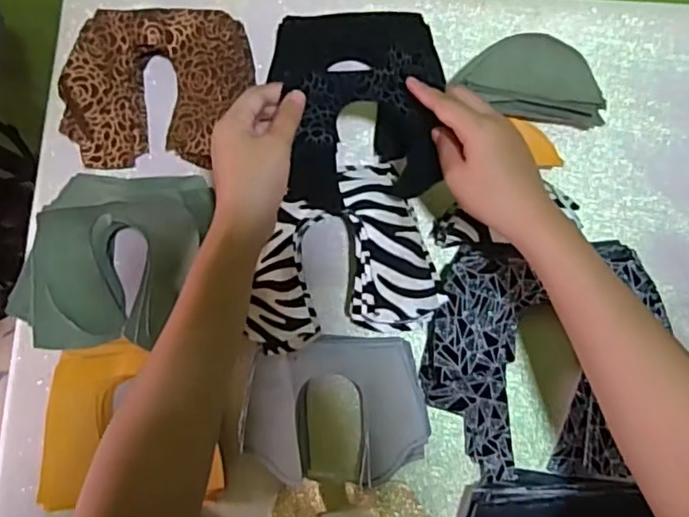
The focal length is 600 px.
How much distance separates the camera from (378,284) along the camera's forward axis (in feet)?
1.60

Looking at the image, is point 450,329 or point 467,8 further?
point 467,8

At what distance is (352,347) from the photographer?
1.685ft

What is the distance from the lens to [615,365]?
14.36 inches

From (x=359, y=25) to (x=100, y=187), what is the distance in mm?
264

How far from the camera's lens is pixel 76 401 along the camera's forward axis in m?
0.53

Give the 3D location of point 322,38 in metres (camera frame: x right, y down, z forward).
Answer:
(-0.019, -0.193, 0.532)

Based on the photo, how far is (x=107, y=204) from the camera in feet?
1.61

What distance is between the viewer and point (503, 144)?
0.42m

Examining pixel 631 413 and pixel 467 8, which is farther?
pixel 467 8

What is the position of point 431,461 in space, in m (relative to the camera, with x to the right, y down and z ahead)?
(0.075, 0.177, 0.515)

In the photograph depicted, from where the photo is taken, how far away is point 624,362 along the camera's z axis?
14.18 inches

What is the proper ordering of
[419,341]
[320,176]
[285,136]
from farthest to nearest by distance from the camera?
[419,341] > [320,176] > [285,136]

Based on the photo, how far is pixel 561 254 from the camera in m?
0.39

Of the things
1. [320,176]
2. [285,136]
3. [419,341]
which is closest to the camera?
[285,136]

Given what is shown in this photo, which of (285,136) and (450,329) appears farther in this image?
(450,329)

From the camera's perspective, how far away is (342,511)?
51.1cm

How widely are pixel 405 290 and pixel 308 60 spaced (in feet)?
0.73

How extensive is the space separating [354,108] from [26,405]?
410mm

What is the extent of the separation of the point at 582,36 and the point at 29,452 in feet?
2.07

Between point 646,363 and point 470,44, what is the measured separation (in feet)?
1.08

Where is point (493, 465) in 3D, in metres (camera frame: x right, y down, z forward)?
(0.124, 0.173, 0.494)

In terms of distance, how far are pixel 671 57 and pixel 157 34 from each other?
18.08 inches
